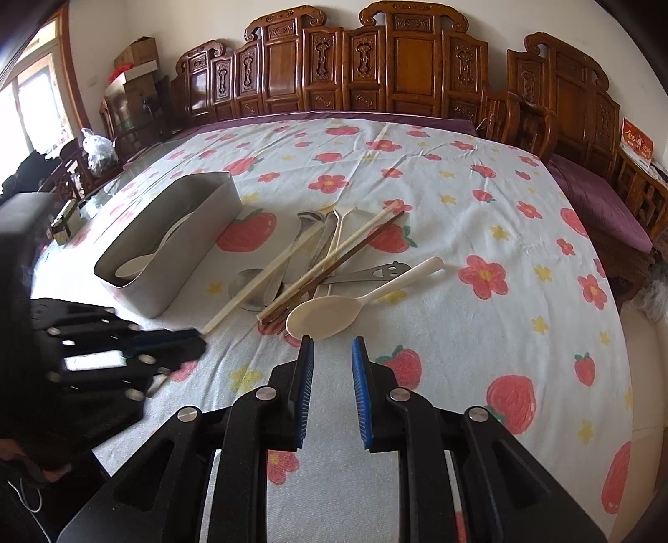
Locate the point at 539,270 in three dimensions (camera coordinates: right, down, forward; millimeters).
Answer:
(230, -12, 218)

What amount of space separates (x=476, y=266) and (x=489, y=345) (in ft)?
0.287

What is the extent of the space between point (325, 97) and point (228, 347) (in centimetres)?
132.8

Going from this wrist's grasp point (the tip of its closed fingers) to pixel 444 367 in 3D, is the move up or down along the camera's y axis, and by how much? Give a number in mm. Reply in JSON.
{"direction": "down", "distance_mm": 27}

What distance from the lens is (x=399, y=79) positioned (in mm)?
895

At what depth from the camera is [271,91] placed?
113.3cm

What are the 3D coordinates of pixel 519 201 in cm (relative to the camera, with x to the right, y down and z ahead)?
(28.4, -12.2, 30.2)

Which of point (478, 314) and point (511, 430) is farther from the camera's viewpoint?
point (478, 314)

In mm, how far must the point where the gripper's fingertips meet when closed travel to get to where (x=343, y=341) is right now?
67

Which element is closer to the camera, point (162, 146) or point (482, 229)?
point (482, 229)

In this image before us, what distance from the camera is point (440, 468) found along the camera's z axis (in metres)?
0.046

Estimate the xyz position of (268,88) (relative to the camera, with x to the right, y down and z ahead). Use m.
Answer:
(-0.363, -1.095, 1.123)

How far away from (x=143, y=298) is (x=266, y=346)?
0.446 feet

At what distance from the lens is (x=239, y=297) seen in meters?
0.232

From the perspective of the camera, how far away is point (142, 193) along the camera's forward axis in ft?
1.506

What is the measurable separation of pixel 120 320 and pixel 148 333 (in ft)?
0.101

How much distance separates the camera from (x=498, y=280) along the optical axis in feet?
0.709

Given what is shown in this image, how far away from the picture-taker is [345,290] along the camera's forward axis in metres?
0.227

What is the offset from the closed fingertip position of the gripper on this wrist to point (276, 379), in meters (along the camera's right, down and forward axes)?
(-0.022, 0.000, -0.039)

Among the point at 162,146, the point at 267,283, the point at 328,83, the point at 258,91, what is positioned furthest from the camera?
the point at 258,91

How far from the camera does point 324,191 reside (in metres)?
0.339

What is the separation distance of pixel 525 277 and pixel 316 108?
4.323 ft

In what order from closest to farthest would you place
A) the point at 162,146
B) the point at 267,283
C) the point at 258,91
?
the point at 267,283, the point at 162,146, the point at 258,91

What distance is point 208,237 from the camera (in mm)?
274

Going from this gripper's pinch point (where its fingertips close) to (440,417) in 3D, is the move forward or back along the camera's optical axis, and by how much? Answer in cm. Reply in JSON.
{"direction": "back", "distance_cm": 5.8}

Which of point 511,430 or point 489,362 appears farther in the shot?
point 489,362

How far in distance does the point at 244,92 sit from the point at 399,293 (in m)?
1.611
